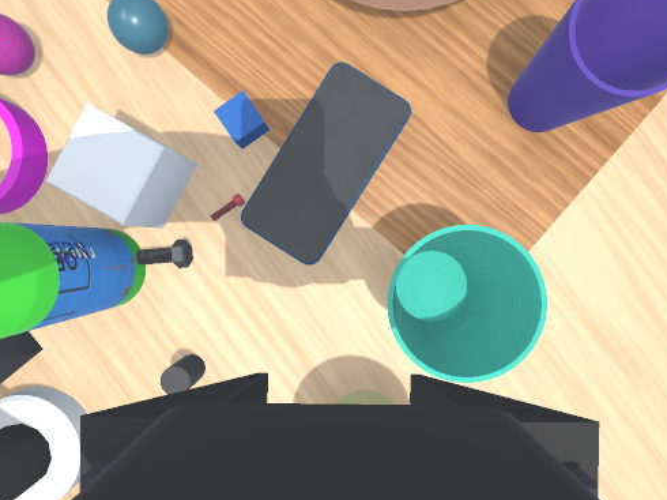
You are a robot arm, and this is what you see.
> So how far is the bottle at [56, 274] from the cap at [183, 373] in cm? Roughly is fine. Number only.
11
> How far does the cup at [467, 303] lie from the point of view of this shot in cm? Roughly is fine. Number only.
29
> Is the bolt at [228, 207] nearer the camera than the bottle at [56, 274] is? Return a boolean.
False
> what is distance of the phone at [326, 164] to the camera
(in cm) Roughly is fine. Number only.
29
> Between the bolt at [228, 207] and the cube at [120, 170], what's the distance in cm? Roughly is fine. Number only.
8
